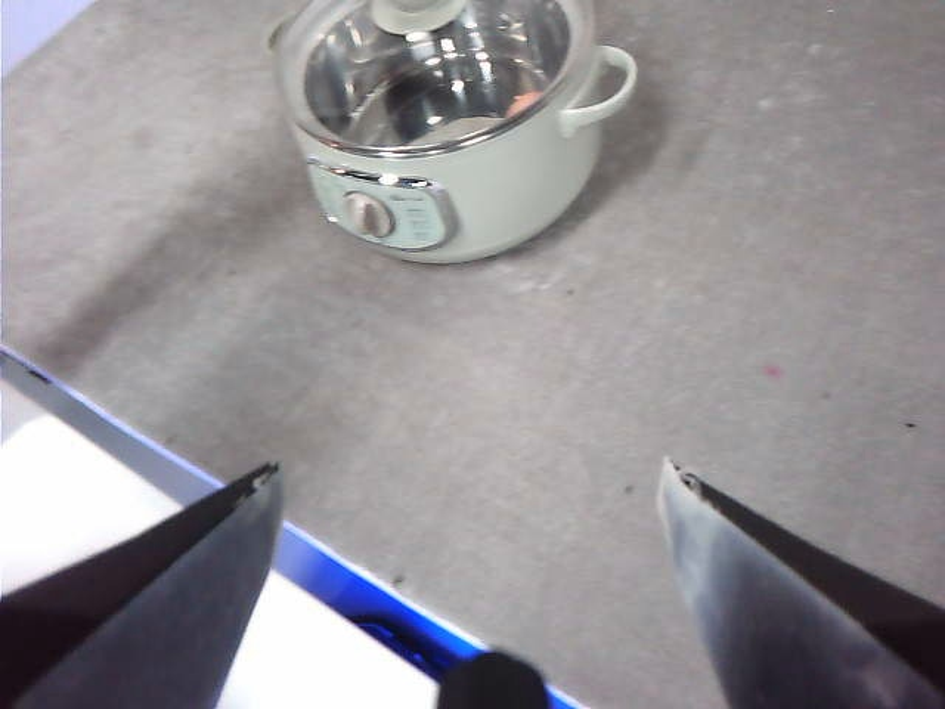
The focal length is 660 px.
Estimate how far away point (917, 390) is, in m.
0.439
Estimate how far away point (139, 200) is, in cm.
65.3
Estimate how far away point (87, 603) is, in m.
0.077
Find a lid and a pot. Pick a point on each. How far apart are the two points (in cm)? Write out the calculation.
Lid: at (399, 89), depth ≈ 58.3 cm
Pot: at (448, 117), depth ≈ 60.5 cm
Offset in the image plane ≈ 4.4 cm
Depth offset = 60.5 - 58.3 = 2.2 cm
Straight-line distance = √(offset in the image plane² + depth offset²) = √(4.4² + 2.2²) = 4.9 cm
